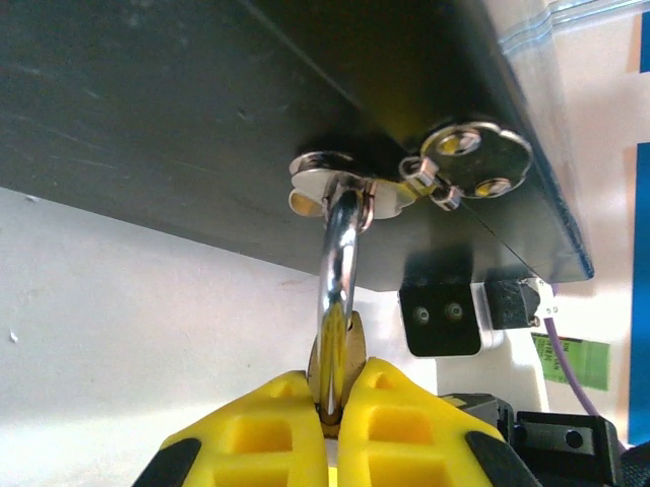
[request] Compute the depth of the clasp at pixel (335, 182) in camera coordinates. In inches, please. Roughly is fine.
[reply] 3 inches
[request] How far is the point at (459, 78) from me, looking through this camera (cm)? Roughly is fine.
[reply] 5 centimetres
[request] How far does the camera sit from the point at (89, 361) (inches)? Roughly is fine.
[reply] 5 inches
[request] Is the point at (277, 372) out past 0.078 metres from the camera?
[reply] yes
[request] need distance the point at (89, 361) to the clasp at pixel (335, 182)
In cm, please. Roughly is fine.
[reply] 10 centimetres
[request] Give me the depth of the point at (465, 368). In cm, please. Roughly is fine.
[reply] 19 centimetres
